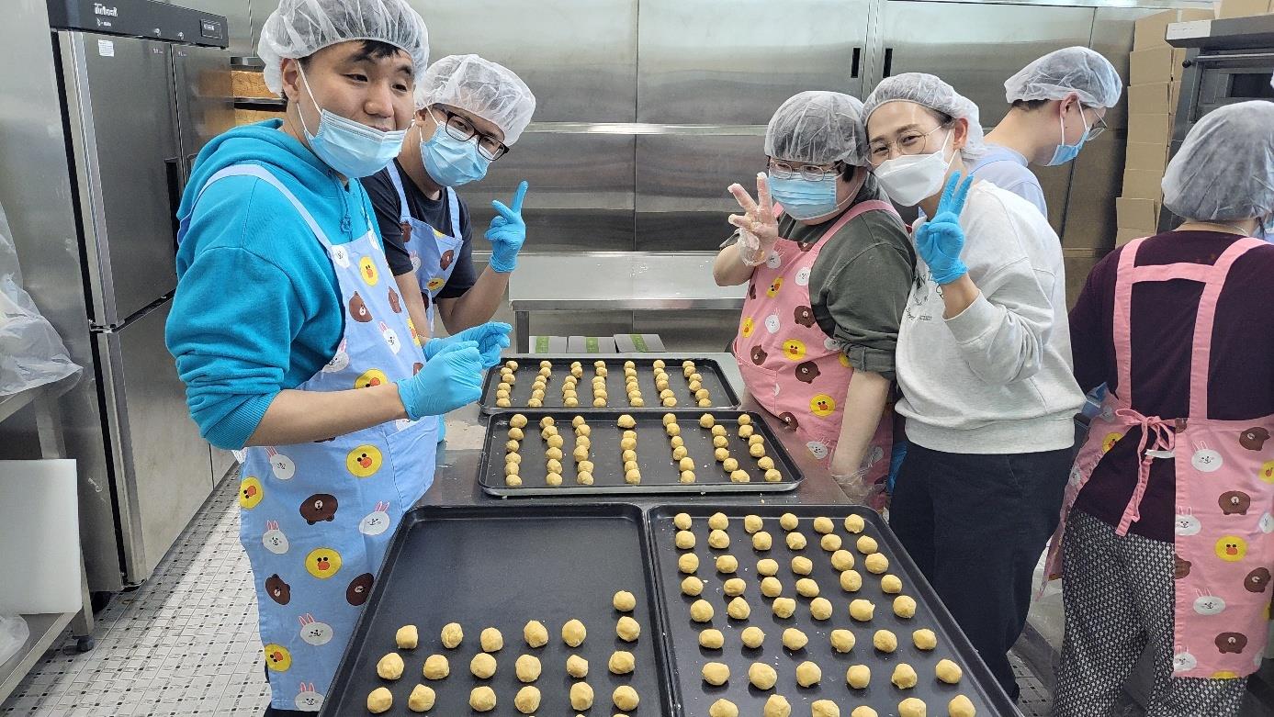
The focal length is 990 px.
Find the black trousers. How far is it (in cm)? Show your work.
Location: (981, 536)
Opposite edges: (968, 454), (1011, 697)
Apparent size = sqrt((1011 - 968)**2 + (697 - 454)**2) = 247 px
Physical size ~ 44.9 cm
Distance = focal length * physical size / apparent size = 990 * 44.9 / 247 = 180.0 cm
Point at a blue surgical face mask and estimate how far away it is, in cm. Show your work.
Location: (351, 141)
Opposite edges: (297, 114), (388, 162)
Apparent size = sqrt((388 - 297)**2 + (162 - 114)**2) = 103 px
Physical size ~ 14.7 cm
Distance = focal length * physical size / apparent size = 990 * 14.7 / 103 = 141.3 cm
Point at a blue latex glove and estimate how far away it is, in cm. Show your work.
Location: (945, 233)
Opposite edges: (938, 283), (957, 172)
Apparent size = sqrt((957 - 938)**2 + (283 - 172)**2) = 113 px
Physical size ~ 17.5 cm
Distance = focal length * physical size / apparent size = 990 * 17.5 / 113 = 153.3 cm
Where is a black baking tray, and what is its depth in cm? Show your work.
Location: (646, 454)
Opposite edges: (483, 453), (792, 457)
Apparent size = sqrt((792 - 483)**2 + (457 - 453)**2) = 309 px
Physical size ~ 56.7 cm
Distance = focal length * physical size / apparent size = 990 * 56.7 / 309 = 181.7 cm
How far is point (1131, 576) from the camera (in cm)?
183.8
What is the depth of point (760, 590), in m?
1.499
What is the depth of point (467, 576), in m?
1.491
